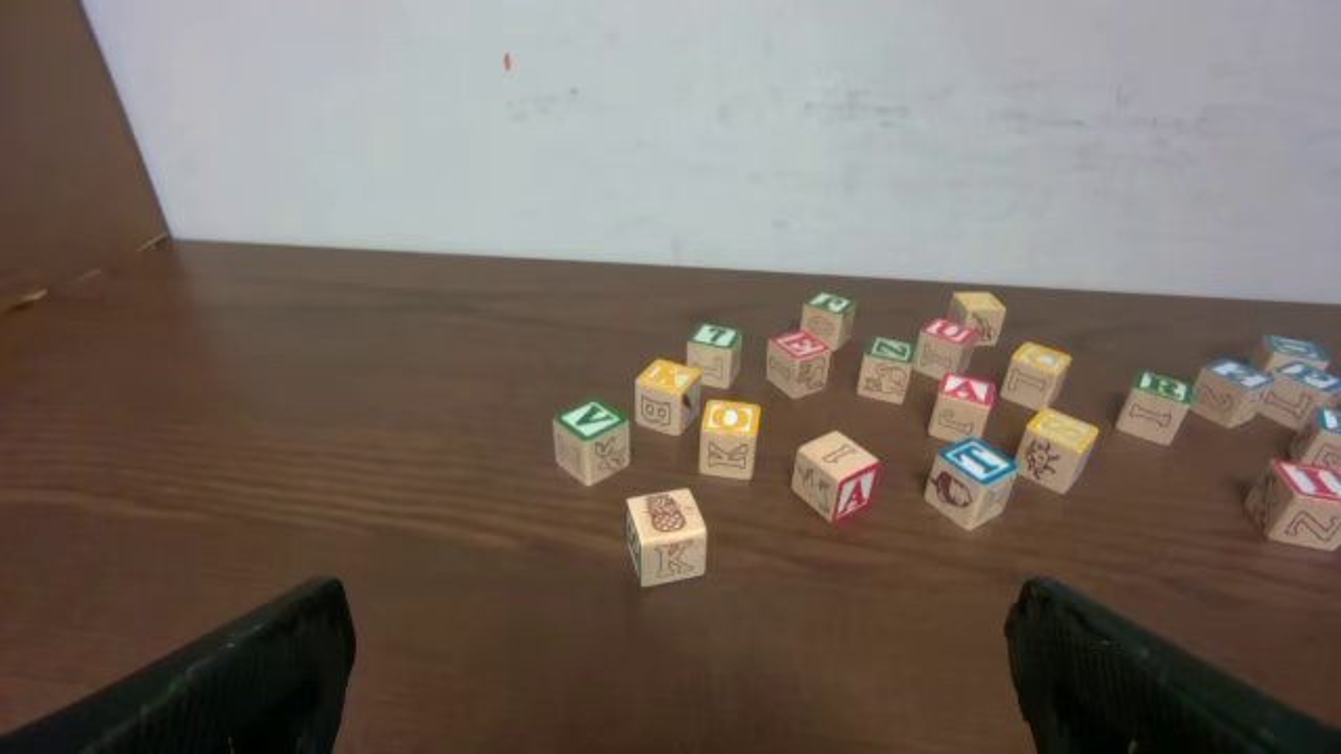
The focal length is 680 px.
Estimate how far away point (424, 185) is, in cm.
60.7
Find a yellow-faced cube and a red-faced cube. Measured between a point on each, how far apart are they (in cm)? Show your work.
Yellow-faced cube: pixel (728, 438), depth ≈ 35.9 cm
Red-faced cube: pixel (966, 396), depth ≈ 39.2 cm
Gap across the image ≈ 14.2 cm
Depth gap = 39.2 − 35.9 = 3.3 cm
Straight-line distance = √(gap across the image² + depth gap²) = √(14.2² + 3.3²) = 14.6 cm
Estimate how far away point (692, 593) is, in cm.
30.5
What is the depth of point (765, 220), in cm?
59.7
